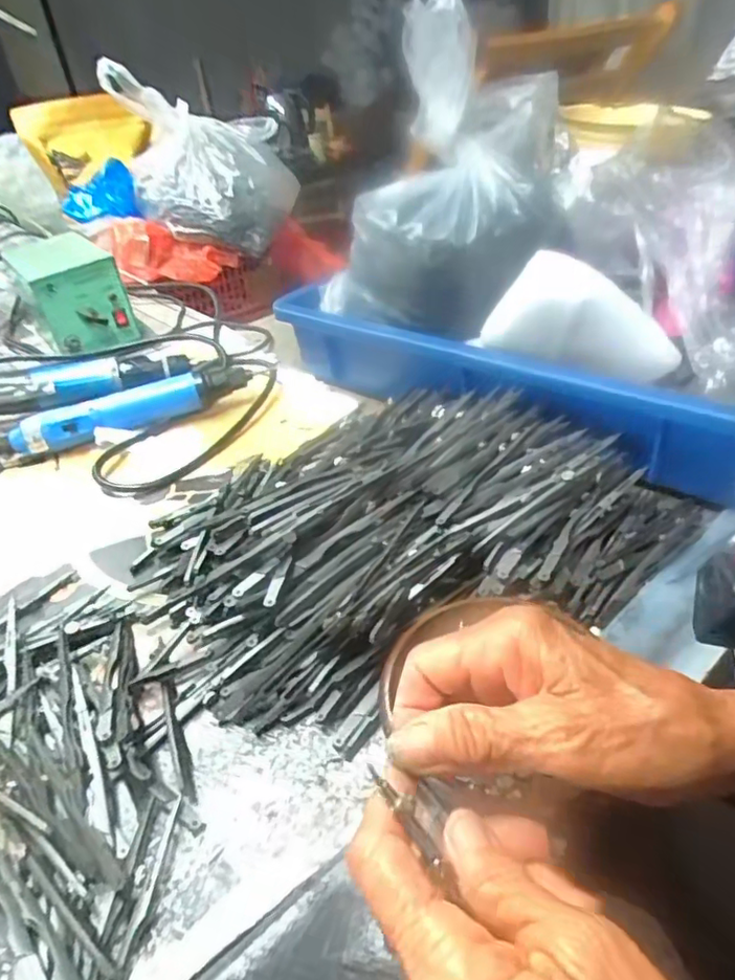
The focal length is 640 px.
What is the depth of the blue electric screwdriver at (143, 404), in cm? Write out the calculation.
Edges: (7, 444), (252, 377)
Real size across the line of sight ≈ 22.9 cm
Size in pixels = √((252 - 7)² + (444 - 377)²) = 254 px
Distance from the camera = focal length × real size / size in pixels = 640 × 22.9 / 254 = 57.7 cm
